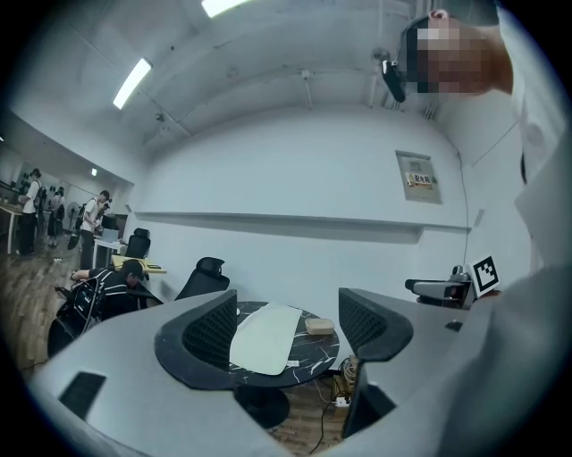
- Tell me how far into the scene the towel @ <262, 336> sits, measured from the camera. Give it in meters.
= 0.545
- Tell me how far into the scene point <250, 278> sits, measured from the camera. Give it in meters.
= 1.257
- Point <267, 219> is how far from the camera in meters?
= 1.329
- how far away is point <269, 143> from the camera in this shot
Give it in meters.
= 1.385
- When you look at this picture and think about how far things are from the camera, which would you say is nearer, point <281, 294> or point <231, 172>?
= point <281, 294>
- what's the real distance point <360, 245> to point <269, 143>
Give it in meters.
= 1.430
- What's the range from the camera to point <368, 230> in meters?
= 1.060
